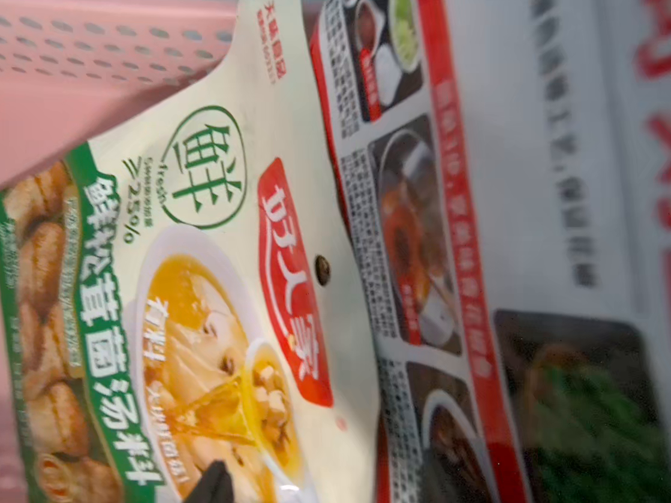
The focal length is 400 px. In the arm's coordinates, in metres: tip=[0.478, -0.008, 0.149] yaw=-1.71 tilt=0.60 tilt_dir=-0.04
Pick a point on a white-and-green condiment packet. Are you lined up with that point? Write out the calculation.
White-and-green condiment packet: at (174, 276)
Going straight down, the gripper lands at: (326, 439)
Offset right in the image ≈ -0.063 m
Offset up in the image ≈ 0.047 m
Image right, in the arm's axes = (cos(yaw), sin(yaw)) = (cos(-1.71), sin(-1.71)) = (-0.139, -0.990)
Image up, in the arm's axes = (-sin(yaw), cos(yaw)) = (0.990, -0.139)
Move = offset right × image right + offset up × image up = -0.063 × (-0.139, -0.990) + 0.047 × (0.990, -0.139) = (0.055, 0.056) m
Goal = tip + move = (0.478, -0.008) + (0.055, 0.056) = (0.533, 0.048) m
Length of the move = √(0.055² + 0.056²) = 0.078 m
Lined up (within 0.02 m)? 0.078 ≥ 0.02, so no
